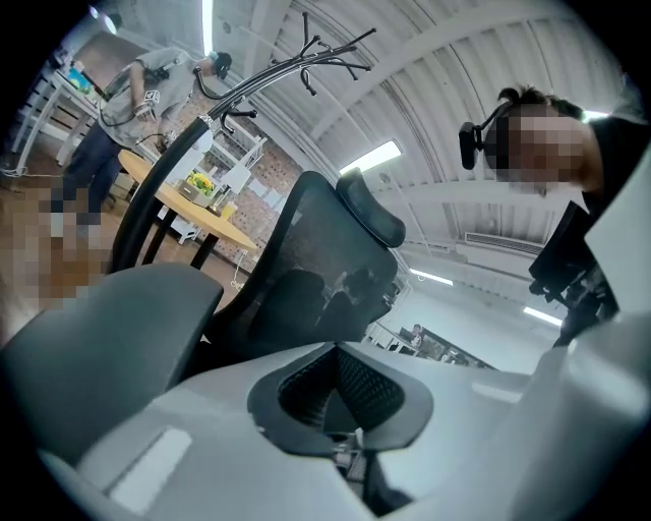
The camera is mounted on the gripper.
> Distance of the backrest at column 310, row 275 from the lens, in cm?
40.5 centimetres.
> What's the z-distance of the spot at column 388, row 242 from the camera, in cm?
56.0 centimetres.
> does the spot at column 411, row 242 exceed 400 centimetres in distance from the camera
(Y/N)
N.
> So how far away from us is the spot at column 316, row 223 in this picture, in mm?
412 millimetres.
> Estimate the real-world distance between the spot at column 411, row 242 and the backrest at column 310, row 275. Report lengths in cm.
311.6 centimetres.
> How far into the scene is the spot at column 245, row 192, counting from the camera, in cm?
209.2 centimetres.
